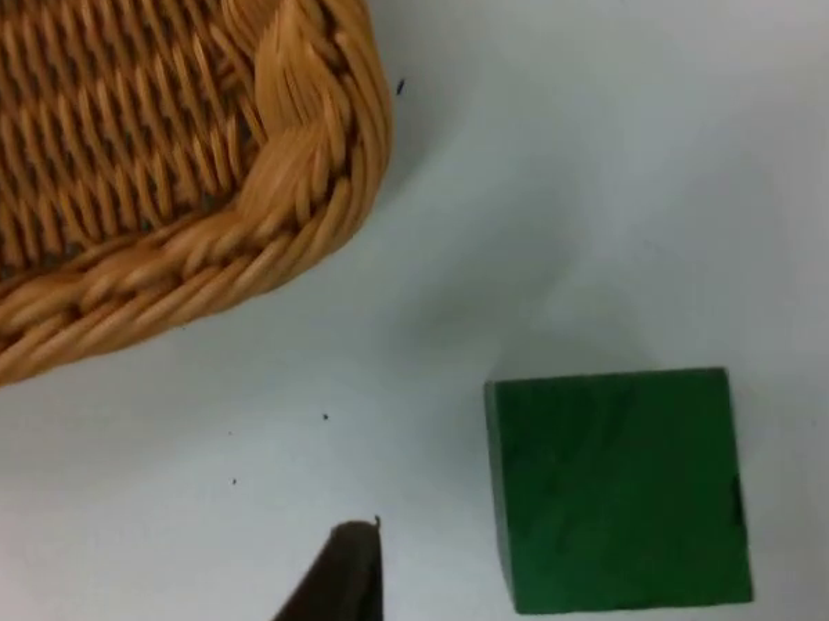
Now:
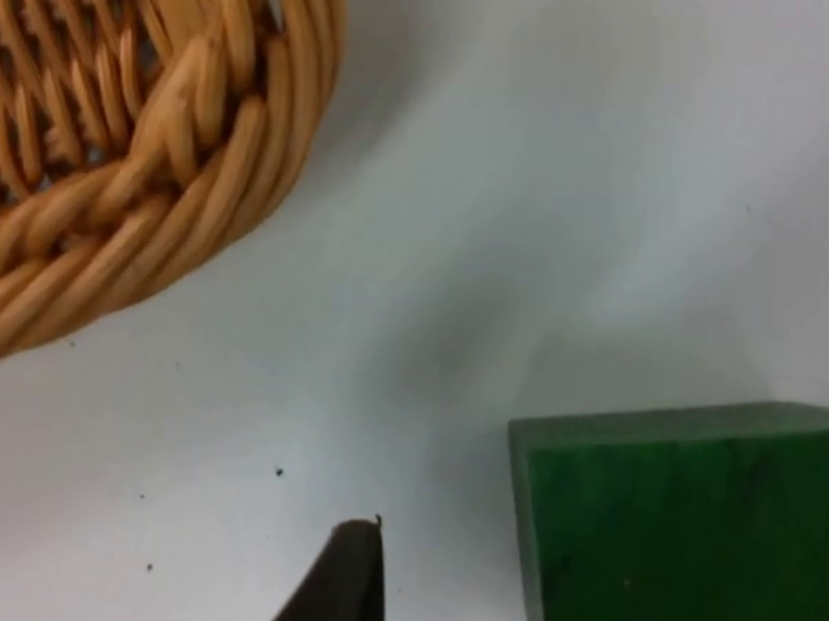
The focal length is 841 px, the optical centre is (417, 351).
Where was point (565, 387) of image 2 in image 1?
[522, 363]
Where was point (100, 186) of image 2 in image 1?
[255, 225]
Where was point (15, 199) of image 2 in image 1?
[151, 227]
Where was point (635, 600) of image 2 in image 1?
[557, 474]
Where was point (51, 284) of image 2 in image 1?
[227, 279]
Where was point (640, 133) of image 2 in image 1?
[573, 192]
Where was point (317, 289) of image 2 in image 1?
[353, 294]
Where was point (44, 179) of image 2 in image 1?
[171, 214]
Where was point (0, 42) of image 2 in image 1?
[143, 122]
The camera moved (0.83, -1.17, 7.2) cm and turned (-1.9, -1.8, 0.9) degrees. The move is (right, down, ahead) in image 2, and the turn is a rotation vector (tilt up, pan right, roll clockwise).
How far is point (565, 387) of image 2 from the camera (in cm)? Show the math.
In image 1: (522, 363)
Lens distortion: small
With the camera's turn undone = (522, 363) rotated by (1.9, 1.8, -0.9) degrees = (549, 333)
Disparity in y = 333 − 387 = -54 px
Pixels from centre = 333 − 351 = -18 px
Depth = (focal length × move down − pixels from centre × move ahead) ÷ disparity = (841 × (-1.17) − (-18) × 7.2) ÷ (-54) = (-983.97 − (-129.6)) ÷ (-54) = -854.37 ÷ (-54) = 15.8 cm
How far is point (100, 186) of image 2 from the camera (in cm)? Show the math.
In image 1: (255, 225)
Lens distortion: small
With the camera's turn undone = (255, 225) rotated by (1.9, 1.8, -0.9) degrees = (279, 199)
Disparity in x = 279 − 100 = 179 px
Pixels from centre = 279 − 417 = -138 px
Depth = (focal length × move right − pixels from centre × move ahead) ÷ disparity = (841 × 0.83 − (-138) × 7.2) ÷ 179 = (698.03 − (-993.6)) ÷ 179 = 1691.63 ÷ 179 = 9.5 cm
